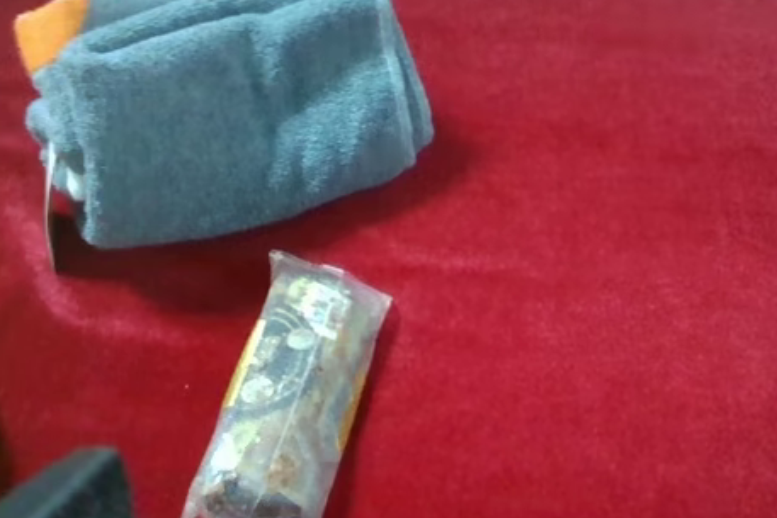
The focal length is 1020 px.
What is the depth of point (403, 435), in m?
0.431
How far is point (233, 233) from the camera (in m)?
0.497
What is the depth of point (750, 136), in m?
0.568
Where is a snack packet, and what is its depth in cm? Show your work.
Position in the image: (289, 410)
Edge pixels: (226, 393), (347, 434)
Size in the image = √((347 − 226)² + (434 − 393)²) = 128 px
True size ≈ 5.1 cm
Distance = focal length × true size ÷ size in the image = 1020 × 5.1 ÷ 128 = 40.6 cm
